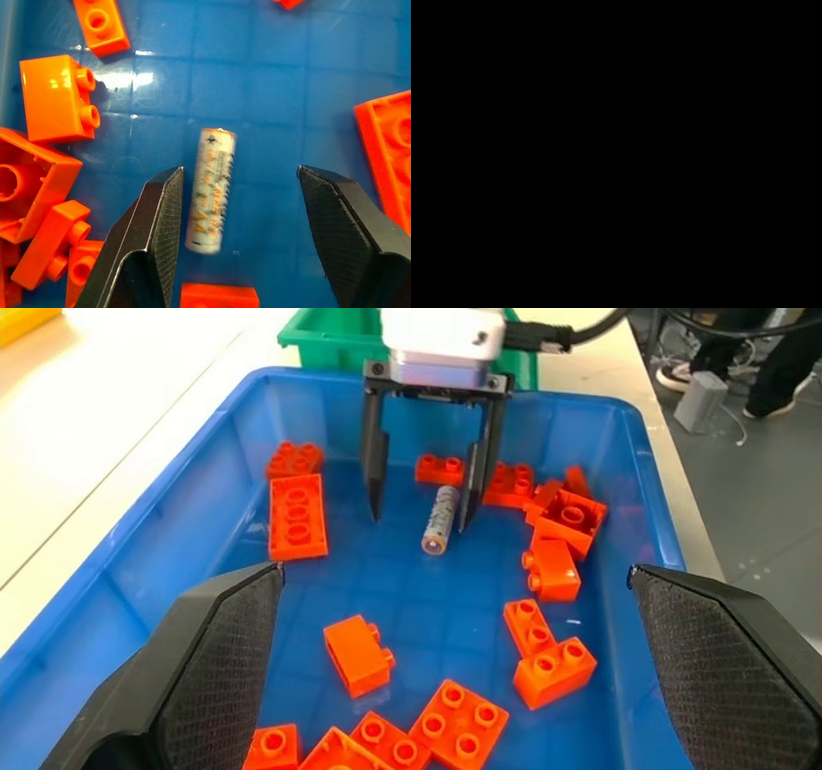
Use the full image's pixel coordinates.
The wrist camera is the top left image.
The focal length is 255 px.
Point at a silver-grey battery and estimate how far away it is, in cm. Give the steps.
Location: (212, 193)
Endpoints: (201, 253), (219, 128)
Apparent size = √((219 − 201)² + (253 − 128)²) = 126 px
Real size ≈ 5.1 cm
Depth = focal length × real size ÷ apparent size = 255 × 5.1 ÷ 126 = 10.3 cm
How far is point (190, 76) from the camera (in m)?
0.116
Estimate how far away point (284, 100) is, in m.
0.117
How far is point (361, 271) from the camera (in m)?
0.063
